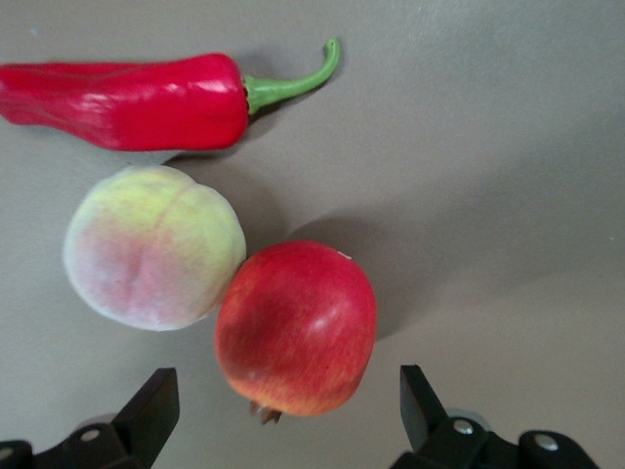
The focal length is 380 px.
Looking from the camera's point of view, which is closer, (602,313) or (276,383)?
(276,383)

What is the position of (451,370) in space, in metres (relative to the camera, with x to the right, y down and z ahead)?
(0.082, 0.080, 0.225)

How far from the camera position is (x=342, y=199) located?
19.9 cm

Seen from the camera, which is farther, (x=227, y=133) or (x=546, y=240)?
(x=546, y=240)

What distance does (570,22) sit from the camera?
16.8cm

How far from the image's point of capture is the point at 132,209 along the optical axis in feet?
0.481

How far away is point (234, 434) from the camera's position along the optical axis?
9.90 inches

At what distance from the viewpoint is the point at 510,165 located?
0.616 ft

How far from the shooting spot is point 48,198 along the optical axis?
0.208m

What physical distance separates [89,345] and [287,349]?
6.56 inches

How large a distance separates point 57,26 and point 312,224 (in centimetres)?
15.9

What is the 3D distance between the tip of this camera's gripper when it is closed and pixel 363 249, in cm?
7.7

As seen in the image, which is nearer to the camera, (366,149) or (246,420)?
(366,149)

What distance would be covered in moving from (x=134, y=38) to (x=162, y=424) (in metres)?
0.175

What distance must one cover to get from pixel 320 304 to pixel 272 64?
0.118 m

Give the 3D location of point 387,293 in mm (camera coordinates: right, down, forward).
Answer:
(41, 32, 213)

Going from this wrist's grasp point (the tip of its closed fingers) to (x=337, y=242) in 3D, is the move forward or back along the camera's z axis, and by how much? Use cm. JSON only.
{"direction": "forward", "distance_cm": 4.2}

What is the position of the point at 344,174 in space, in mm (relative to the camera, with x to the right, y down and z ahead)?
(15, -32, 195)

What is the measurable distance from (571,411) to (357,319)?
0.575 ft

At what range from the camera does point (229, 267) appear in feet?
0.551

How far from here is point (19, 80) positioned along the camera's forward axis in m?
0.157

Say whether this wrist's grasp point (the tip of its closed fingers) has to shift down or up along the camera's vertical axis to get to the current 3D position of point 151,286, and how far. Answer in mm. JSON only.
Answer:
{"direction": "up", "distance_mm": 40}

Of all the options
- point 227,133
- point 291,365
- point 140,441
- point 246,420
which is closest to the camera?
point 140,441

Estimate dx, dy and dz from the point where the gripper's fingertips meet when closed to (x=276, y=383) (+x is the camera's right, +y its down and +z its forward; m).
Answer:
(-0.004, -0.004, -0.020)

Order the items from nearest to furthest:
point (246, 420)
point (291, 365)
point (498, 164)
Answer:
1. point (291, 365)
2. point (498, 164)
3. point (246, 420)

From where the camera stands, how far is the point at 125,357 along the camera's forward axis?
0.782 feet

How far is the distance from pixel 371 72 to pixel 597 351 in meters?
0.199
